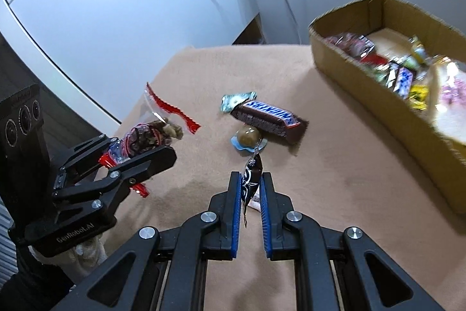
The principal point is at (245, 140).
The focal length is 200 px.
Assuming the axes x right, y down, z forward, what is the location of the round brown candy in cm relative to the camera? (0.1, 0.9, 20.7)
